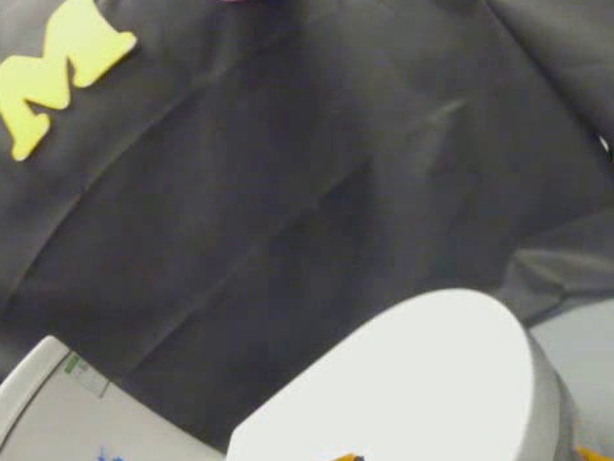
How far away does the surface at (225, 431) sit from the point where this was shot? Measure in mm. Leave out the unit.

1148

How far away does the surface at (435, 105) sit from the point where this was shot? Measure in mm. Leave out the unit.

865

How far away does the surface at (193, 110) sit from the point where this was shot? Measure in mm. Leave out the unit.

871

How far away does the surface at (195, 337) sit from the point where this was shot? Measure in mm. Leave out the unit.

1047

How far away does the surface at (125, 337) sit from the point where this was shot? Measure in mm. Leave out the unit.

1019

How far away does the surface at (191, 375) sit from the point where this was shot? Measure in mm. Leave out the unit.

1080

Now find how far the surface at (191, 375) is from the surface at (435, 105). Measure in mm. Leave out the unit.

983

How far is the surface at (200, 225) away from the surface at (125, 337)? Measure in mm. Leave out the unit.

404

